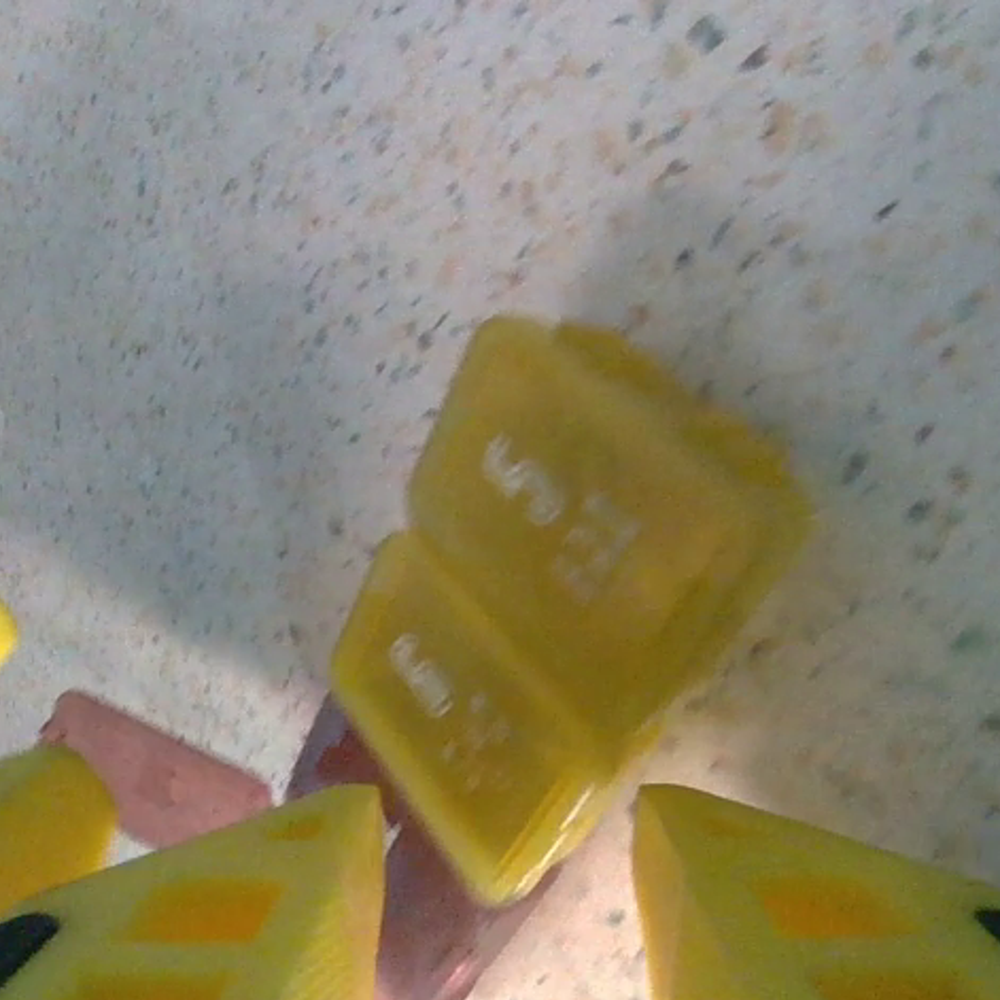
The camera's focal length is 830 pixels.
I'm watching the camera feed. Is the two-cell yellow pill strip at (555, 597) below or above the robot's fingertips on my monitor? The two-cell yellow pill strip at (555, 597) appears above the robot's fingertips in the image.
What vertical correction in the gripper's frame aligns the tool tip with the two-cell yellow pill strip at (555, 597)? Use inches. Move the gripper 1.0 in up.
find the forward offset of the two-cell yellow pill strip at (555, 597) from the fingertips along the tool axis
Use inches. 0.2 in from the fingertips.
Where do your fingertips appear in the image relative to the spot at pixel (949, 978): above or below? In the image, the fingertips are above the spot at pixel (949, 978).
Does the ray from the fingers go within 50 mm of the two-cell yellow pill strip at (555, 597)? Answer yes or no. yes
